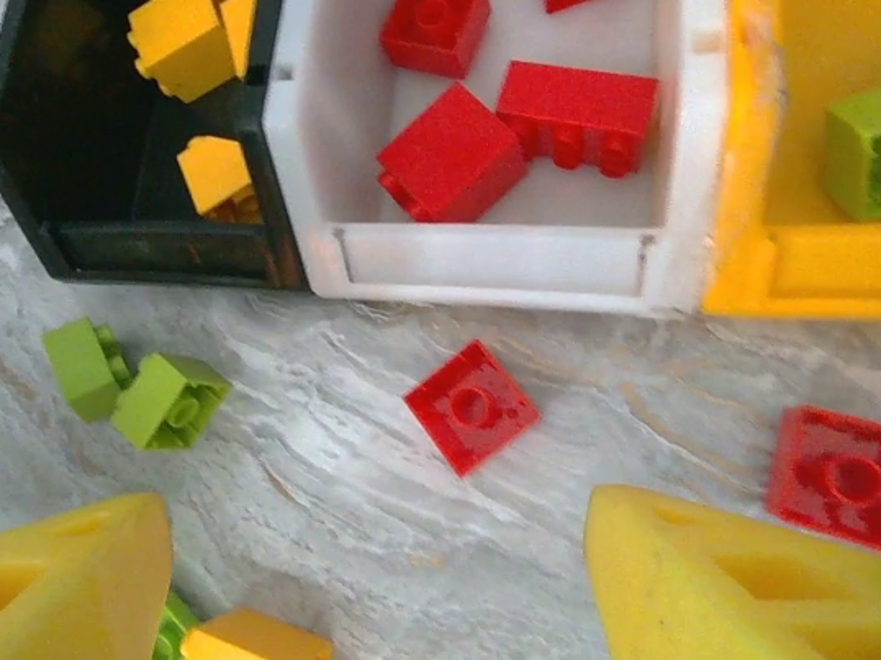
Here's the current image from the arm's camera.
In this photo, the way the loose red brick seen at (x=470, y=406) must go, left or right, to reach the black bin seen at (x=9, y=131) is left.
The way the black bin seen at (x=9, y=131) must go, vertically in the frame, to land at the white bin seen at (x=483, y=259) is down.
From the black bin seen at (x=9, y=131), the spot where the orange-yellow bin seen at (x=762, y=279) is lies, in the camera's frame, 236 millimetres right, 54 millimetres down and 66 millimetres back.
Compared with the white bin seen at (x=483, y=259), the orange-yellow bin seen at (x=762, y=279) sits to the right in the photo.
